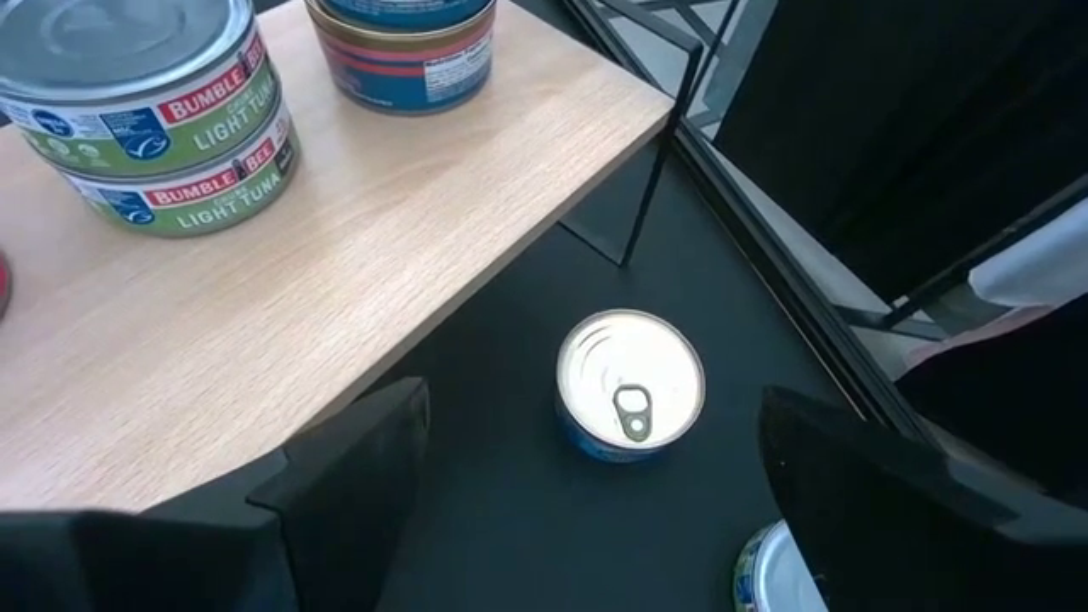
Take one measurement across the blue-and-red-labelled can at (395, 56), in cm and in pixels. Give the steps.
Actual size: about 7.2 cm
Opposite edges: (327, 56), (490, 56)
Apparent size = 490 - 327 = 163 px
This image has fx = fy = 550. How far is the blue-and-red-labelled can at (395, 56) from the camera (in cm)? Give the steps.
Distance = focal length * actual size / apparent size = 550 * 7.2 / 163 = 24.3 cm
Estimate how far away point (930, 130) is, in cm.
112.0
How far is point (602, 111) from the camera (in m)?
0.270
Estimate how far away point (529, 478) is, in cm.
32.0
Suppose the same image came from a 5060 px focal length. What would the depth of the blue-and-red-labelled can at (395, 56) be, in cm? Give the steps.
Distance = focal length * actual size / apparent size = 5060 * 7.2 / 163 = 223.5 cm
